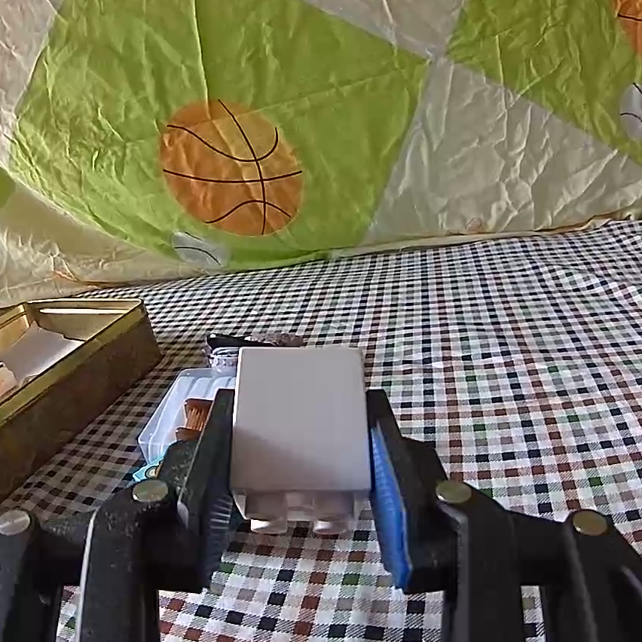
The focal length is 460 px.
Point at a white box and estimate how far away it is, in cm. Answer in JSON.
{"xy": [300, 420], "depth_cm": 10.2}
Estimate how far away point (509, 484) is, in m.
0.183
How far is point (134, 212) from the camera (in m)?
0.528
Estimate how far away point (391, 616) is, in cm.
13.4
